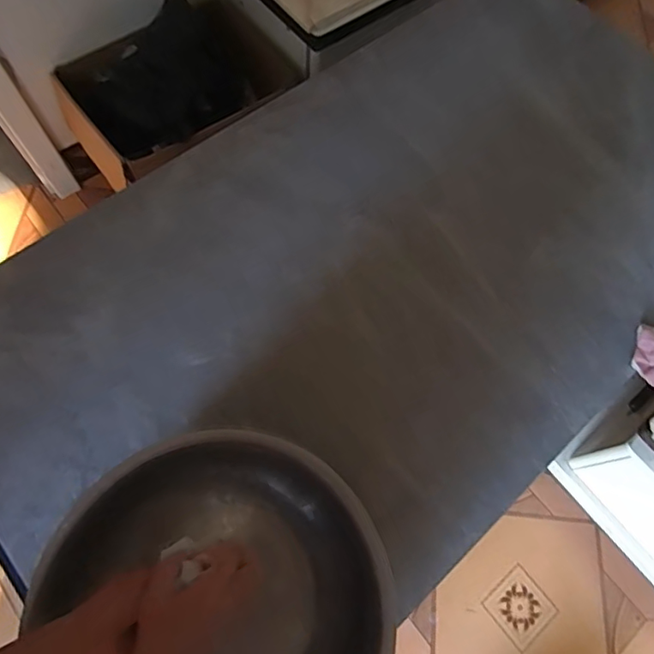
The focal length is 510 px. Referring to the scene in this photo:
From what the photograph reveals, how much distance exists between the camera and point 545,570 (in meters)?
1.084

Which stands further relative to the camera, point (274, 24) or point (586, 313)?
point (274, 24)

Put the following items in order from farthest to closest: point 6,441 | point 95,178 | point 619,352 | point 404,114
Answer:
point 95,178 → point 404,114 → point 619,352 → point 6,441

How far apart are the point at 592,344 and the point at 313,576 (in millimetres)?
530

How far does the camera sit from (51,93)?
1.178 meters

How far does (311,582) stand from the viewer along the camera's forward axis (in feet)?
2.057

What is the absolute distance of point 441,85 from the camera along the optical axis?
937 millimetres

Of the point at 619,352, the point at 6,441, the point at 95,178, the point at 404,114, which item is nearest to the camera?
the point at 6,441

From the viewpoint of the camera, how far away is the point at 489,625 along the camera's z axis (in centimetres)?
106.5

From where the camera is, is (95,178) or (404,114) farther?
(95,178)

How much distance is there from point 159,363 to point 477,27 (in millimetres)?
866

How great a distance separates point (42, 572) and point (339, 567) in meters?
0.324

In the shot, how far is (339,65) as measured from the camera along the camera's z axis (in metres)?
0.987

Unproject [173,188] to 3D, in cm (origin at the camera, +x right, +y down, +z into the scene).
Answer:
(-25.8, -23.6, 86.1)

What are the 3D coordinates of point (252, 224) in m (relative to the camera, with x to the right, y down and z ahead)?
(-0.124, -0.173, 0.850)

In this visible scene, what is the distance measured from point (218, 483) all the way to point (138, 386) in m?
0.195

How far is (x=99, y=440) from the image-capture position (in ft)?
2.301

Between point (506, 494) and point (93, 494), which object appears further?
point (506, 494)

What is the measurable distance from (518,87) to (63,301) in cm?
87.8

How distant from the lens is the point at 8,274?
80.2cm

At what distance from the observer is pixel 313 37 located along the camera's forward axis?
1015 millimetres

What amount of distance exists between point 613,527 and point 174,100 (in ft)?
4.100

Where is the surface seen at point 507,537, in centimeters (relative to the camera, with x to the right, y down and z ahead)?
(40.5, 47.0, 114.7)
